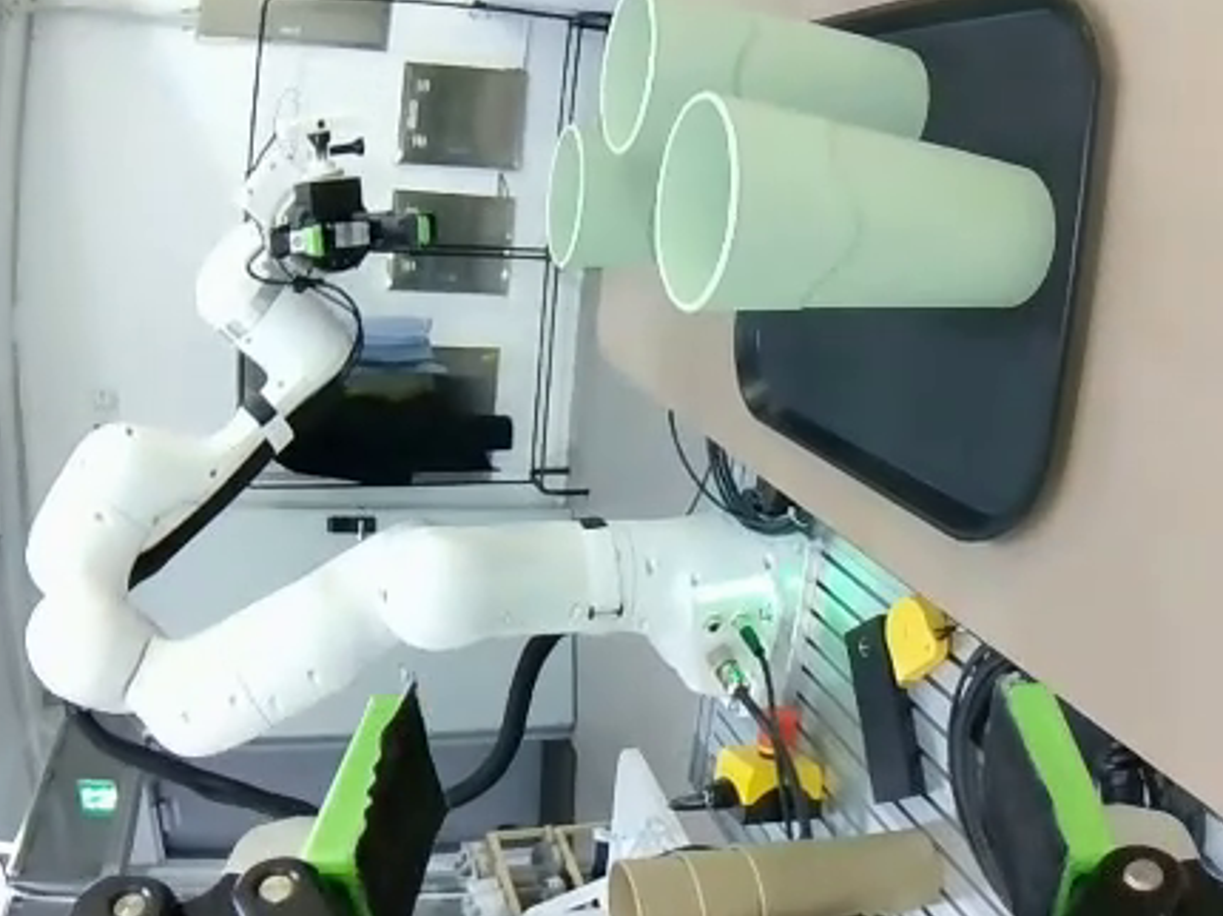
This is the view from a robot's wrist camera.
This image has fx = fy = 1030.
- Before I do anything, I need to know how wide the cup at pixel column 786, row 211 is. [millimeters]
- 71 millimetres
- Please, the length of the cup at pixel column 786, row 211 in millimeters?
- 172 millimetres
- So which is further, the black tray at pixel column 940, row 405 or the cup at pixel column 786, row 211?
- The black tray
